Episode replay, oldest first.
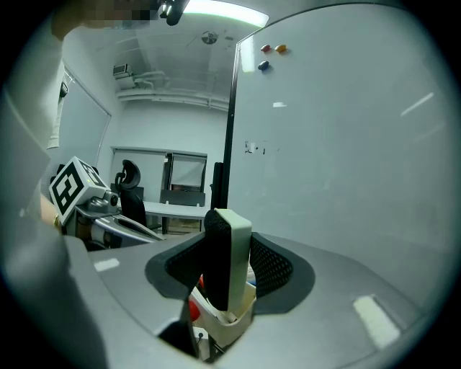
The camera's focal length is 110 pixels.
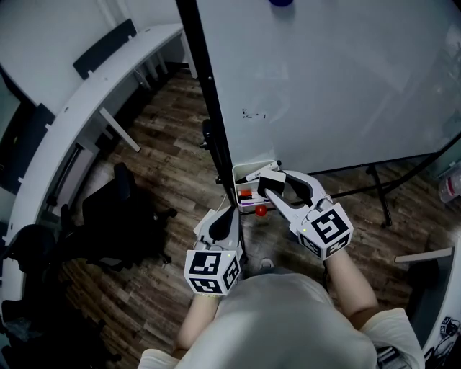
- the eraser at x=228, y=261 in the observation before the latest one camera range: 0.08 meters
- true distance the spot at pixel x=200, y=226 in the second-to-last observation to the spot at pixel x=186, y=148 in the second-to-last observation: 1.68 meters
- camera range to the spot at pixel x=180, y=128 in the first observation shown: 1.99 meters
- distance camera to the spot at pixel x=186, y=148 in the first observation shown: 2.04 meters
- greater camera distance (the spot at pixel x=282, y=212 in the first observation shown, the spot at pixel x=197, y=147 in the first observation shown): The spot at pixel x=197, y=147 in the first observation shown
